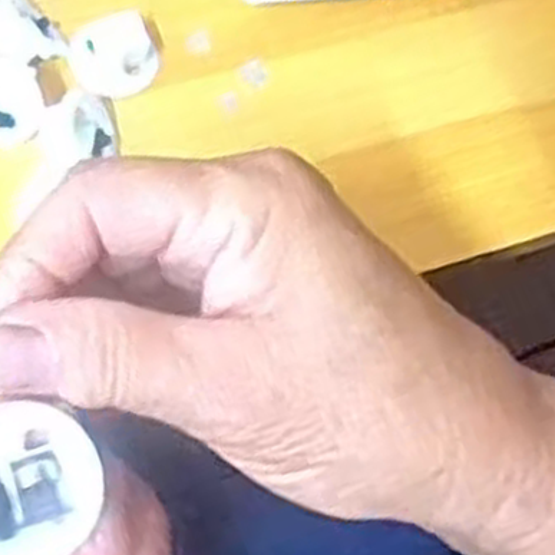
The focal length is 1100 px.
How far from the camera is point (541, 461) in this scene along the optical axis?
24.7 centimetres

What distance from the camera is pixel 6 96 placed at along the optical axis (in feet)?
1.259

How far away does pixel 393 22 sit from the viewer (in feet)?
1.418

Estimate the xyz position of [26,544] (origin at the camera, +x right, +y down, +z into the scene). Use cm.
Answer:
(-5.1, 5.4, 22.2)

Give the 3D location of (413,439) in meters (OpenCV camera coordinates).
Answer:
(0.028, 0.034, 0.234)

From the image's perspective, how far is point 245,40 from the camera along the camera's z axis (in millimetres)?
414

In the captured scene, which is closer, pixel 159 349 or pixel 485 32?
pixel 159 349

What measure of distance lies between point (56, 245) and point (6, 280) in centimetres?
1.3

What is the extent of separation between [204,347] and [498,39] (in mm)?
254

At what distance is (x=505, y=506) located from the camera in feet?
0.800

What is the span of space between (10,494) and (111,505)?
0.074 ft

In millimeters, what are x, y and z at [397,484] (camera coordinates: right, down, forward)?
(25, 43, 237)

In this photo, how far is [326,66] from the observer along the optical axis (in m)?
0.414

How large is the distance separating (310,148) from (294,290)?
7.01 inches

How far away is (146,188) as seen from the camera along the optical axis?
0.765 ft

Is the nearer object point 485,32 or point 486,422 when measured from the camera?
point 486,422

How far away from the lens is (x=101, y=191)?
0.763 ft

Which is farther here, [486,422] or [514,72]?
[514,72]

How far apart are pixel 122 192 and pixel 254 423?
0.056 m

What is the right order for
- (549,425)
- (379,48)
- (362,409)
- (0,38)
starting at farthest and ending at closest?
(379,48)
(0,38)
(549,425)
(362,409)

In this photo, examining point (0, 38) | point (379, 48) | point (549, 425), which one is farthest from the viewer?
point (379, 48)

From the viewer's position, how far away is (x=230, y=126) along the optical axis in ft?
1.313
